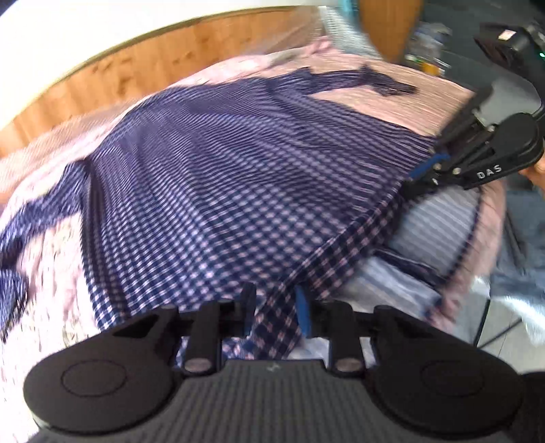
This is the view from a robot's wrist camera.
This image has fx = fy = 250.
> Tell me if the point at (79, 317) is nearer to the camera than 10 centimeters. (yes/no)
No.
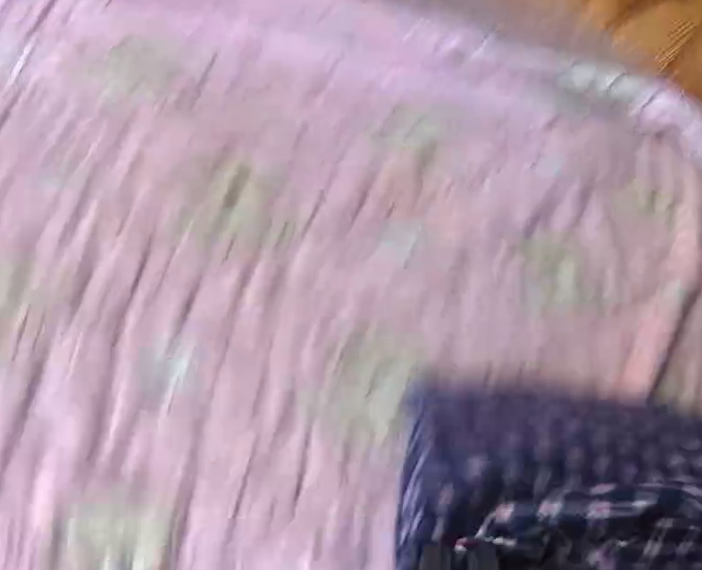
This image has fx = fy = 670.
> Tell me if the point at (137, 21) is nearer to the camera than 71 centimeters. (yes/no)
Yes.
